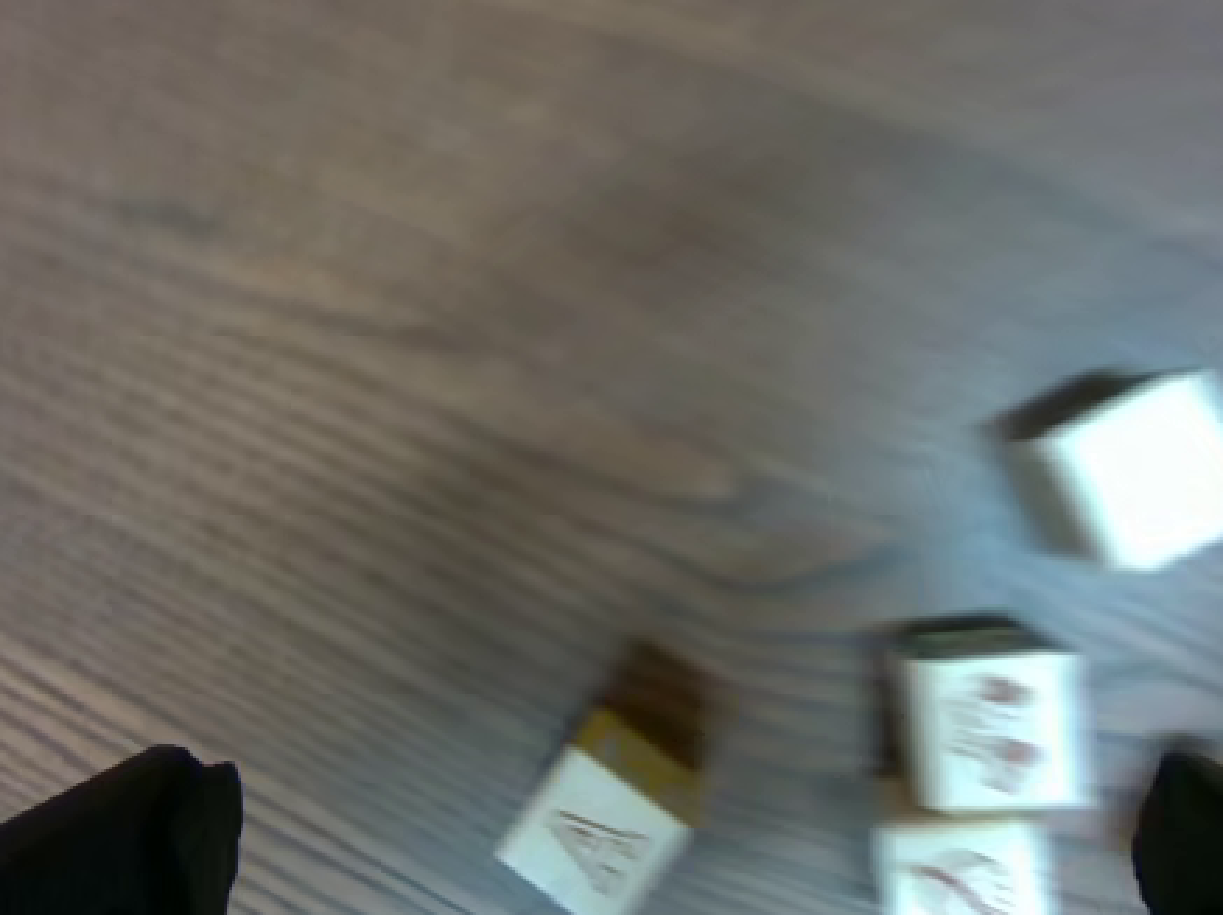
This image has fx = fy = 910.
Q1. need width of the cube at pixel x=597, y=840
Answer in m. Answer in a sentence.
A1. To fit around the cube at pixel x=597, y=840, the fingers should spread 0.031 meters.

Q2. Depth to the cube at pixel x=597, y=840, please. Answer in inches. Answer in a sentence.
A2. The cube at pixel x=597, y=840 sits 7.5 inches from the camera.

